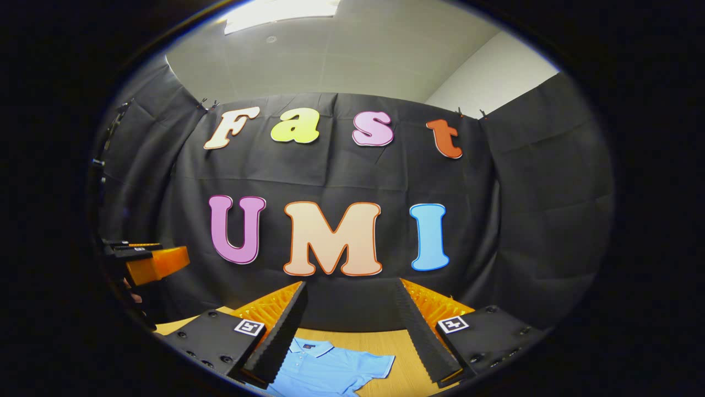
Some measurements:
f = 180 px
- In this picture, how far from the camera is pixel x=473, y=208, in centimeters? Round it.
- 70 centimeters
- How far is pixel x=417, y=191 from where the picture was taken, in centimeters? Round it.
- 71 centimeters
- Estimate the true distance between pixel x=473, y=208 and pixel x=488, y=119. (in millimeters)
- 880 millimeters
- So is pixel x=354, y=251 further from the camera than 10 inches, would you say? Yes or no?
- yes
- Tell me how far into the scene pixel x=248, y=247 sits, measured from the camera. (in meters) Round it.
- 0.56 meters
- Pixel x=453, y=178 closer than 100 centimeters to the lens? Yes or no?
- yes
